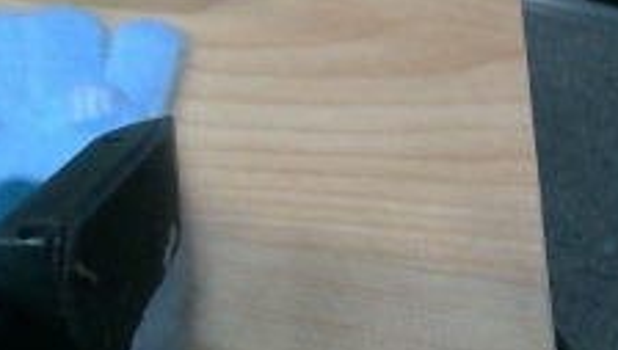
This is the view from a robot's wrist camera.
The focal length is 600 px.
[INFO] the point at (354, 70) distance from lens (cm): 16.7
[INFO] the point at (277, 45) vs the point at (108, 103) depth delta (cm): 3.0
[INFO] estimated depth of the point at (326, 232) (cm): 13.6
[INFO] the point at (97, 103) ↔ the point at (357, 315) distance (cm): 7.6
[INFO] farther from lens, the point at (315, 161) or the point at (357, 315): point at (315, 161)
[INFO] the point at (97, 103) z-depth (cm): 14.1
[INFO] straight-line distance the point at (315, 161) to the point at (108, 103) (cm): 5.0
